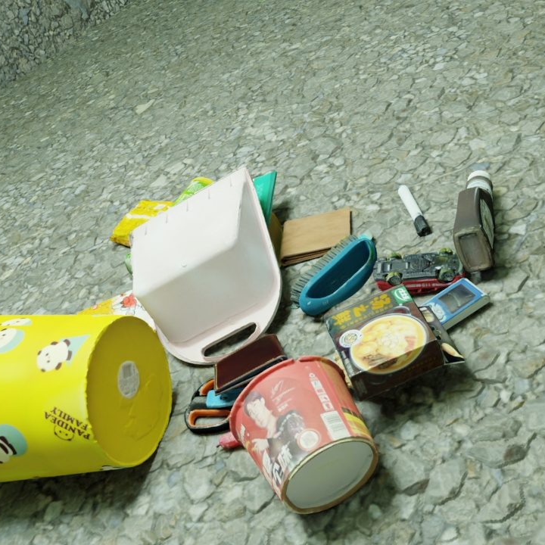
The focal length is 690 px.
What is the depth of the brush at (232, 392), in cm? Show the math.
Edge pixels: (209, 390), (347, 371)
Real span parallel to the image plane ~ 16.8 cm
Span in pixels = sqrt((347 - 209)**2 + (390 - 371)**2) = 139 px
Distance = focal length * real span / span in pixels = 690 * 16.8 / 139 = 83.4 cm
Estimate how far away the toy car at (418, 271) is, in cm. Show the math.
Edge pixels: (372, 275), (464, 269)
Real span parallel to the image plane ~ 12.0 cm
Span in pixels = sqrt((464 - 372)**2 + (275 - 269)**2) = 92 px
Distance = focal length * real span / span in pixels = 690 * 12.0 / 92 = 90.0 cm
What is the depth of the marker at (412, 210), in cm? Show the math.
Edge pixels: (401, 185), (426, 235)
Real span parallel to the image plane ~ 8.6 cm
Span in pixels = sqrt((426 - 401)**2 + (235 - 185)**2) = 56 px
Distance = focal length * real span / span in pixels = 690 * 8.6 / 56 = 106.0 cm
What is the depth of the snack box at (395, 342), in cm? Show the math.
Edge pixels: (340, 363), (441, 324)
Real span parallel to the image plane ~ 12.2 cm
Span in pixels = sqrt((441 - 340)**2 + (363 - 324)**2) = 108 px
Distance = focal length * real span / span in pixels = 690 * 12.2 / 108 = 77.9 cm
